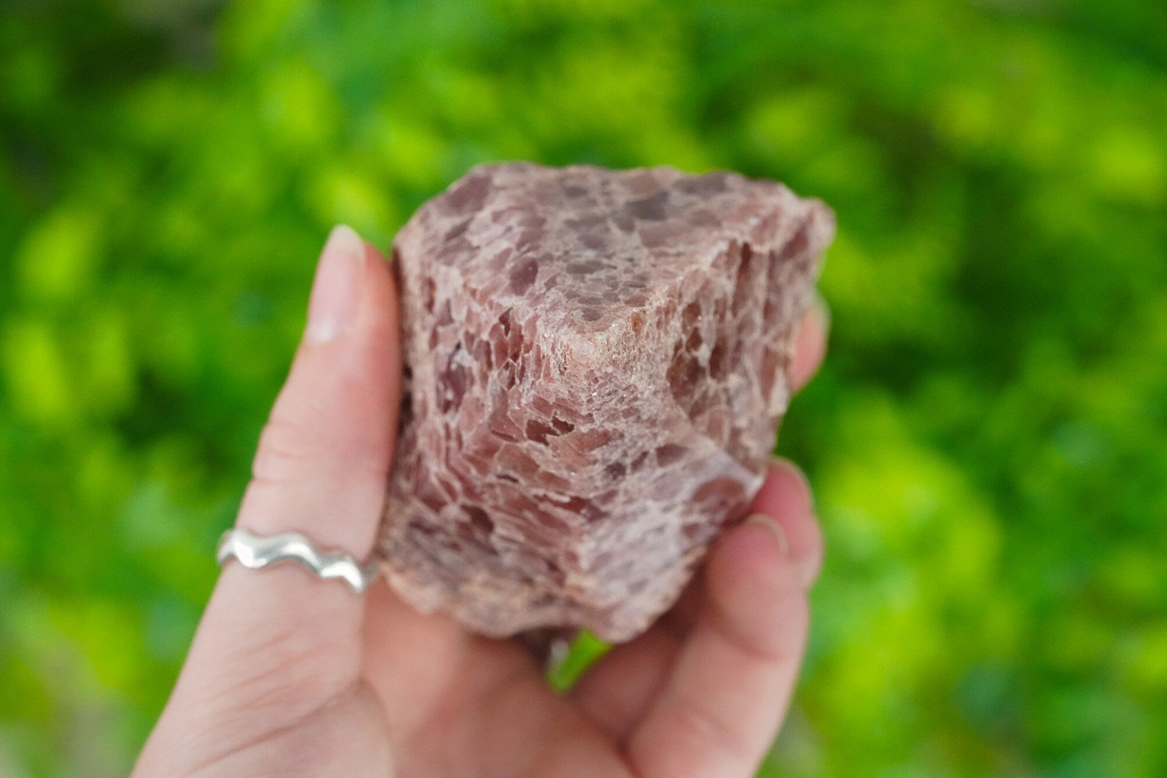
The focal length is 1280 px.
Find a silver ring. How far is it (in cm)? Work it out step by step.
Position in the image: (294, 553)
Edges: (219, 540), (376, 574)
Size in the image = √((376 - 219)² + (574 - 540)²) = 161 px
True size ≈ 2.1 cm
Depth = focal length × true size / size in the image = 1280 × 2.1 / 161 = 16.7 cm
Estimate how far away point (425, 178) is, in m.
0.225
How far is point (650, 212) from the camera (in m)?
0.173
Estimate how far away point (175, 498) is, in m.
0.235
